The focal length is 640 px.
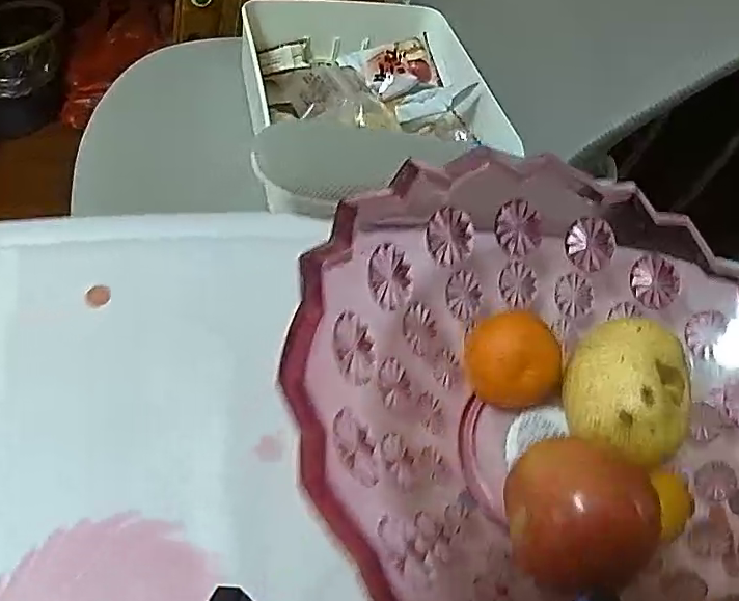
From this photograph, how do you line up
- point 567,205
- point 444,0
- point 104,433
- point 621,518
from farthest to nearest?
1. point 444,0
2. point 567,205
3. point 104,433
4. point 621,518

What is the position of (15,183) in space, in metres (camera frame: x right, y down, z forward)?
(-0.715, -0.273, 1.154)

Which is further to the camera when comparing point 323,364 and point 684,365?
point 684,365

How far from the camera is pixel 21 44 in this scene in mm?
1066

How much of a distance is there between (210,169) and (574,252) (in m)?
0.425

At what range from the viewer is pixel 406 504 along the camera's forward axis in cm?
23.3

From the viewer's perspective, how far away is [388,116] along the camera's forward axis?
2.089 feet

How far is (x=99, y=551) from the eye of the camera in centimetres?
22.0

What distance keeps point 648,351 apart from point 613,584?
0.106 m

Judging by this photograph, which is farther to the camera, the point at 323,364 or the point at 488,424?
the point at 488,424

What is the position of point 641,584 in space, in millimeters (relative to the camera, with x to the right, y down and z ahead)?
(123, 123, 246)

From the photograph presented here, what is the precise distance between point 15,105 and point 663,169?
1197 mm

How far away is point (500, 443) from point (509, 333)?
53 millimetres

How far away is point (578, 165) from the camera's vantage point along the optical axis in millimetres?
502

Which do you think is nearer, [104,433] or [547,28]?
[104,433]

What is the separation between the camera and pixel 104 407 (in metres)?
0.258

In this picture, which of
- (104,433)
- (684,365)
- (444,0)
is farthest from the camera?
(444,0)

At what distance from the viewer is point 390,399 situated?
263 millimetres

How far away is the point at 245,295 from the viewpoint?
310 millimetres

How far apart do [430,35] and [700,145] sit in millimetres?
354

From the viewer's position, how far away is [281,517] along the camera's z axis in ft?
0.812

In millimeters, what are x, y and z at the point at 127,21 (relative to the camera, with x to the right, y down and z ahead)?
(-474, -574, 1124)

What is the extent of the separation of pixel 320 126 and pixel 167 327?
0.473 ft
